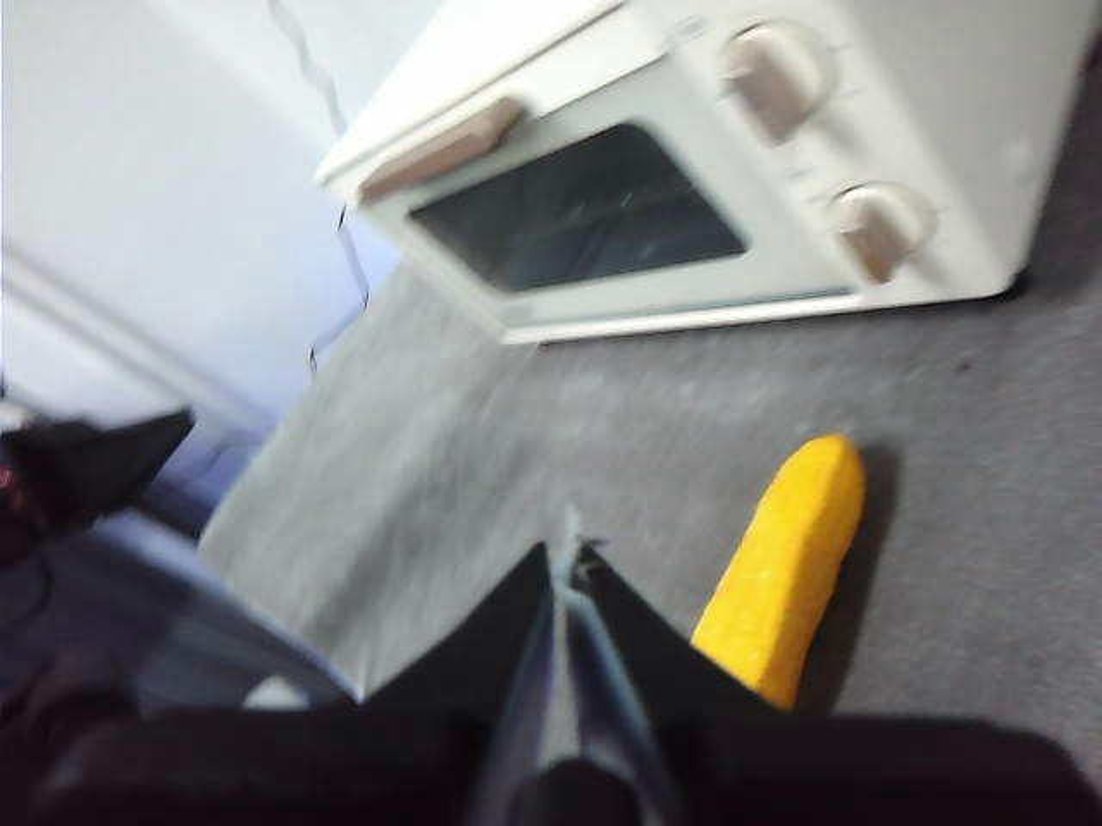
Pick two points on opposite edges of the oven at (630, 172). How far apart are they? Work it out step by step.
Physical size ≈ 39.2 cm
Edge pixels: (315, 172), (1052, 172)
Size in the image = 1052 - 315 = 737 px
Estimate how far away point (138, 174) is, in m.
1.57
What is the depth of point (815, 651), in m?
0.30
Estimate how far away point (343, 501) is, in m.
0.67
